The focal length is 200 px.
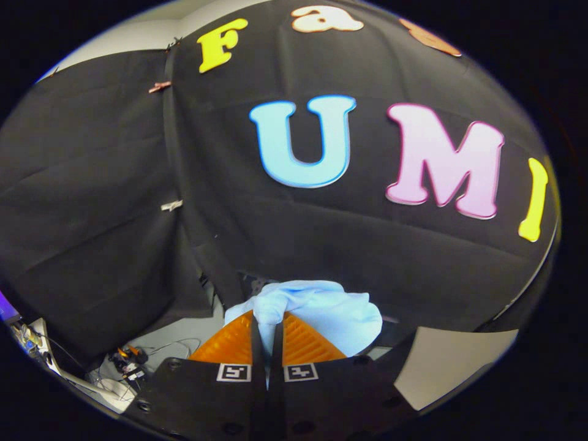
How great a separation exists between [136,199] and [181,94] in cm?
61.8

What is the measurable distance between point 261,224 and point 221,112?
53.1 centimetres

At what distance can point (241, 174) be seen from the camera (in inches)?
27.96

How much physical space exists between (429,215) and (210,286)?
134.1cm

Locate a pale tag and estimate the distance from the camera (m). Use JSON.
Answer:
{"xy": [171, 206], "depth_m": 0.877}

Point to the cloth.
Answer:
[320, 309]

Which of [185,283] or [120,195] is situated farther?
[185,283]

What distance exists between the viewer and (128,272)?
73.9cm

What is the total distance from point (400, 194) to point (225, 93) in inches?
27.88

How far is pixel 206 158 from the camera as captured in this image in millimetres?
752

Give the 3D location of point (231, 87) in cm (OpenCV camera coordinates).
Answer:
(-20.5, -56.1, 54.7)

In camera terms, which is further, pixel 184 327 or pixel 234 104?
pixel 184 327

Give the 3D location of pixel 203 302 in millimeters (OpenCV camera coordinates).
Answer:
(-605, 638, 1155)

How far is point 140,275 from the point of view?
0.797 m

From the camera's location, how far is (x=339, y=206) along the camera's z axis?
598 millimetres

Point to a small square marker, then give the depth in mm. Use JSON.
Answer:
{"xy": [233, 372], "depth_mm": 55}

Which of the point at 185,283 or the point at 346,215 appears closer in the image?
the point at 346,215

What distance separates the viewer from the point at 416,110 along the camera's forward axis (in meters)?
0.360

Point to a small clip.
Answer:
(159, 87)

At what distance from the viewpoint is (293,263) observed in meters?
0.785

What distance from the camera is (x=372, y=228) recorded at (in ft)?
1.895
